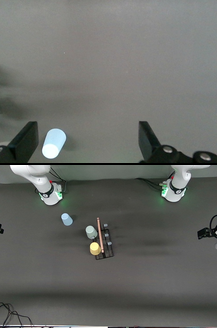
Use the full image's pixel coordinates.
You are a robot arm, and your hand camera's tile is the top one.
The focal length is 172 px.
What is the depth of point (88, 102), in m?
0.63
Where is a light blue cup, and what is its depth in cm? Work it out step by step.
Pixel: (54, 143)
Opposite edges: (47, 158), (59, 129)
Span in pixels = √((59 − 47)² + (158 − 129)²) = 31 px
Real span ≈ 10.7 cm
Distance = focal length × real span / span in pixels = 172 × 10.7 / 31 = 59.4 cm
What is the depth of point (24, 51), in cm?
59.3
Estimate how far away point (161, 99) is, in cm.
62.6
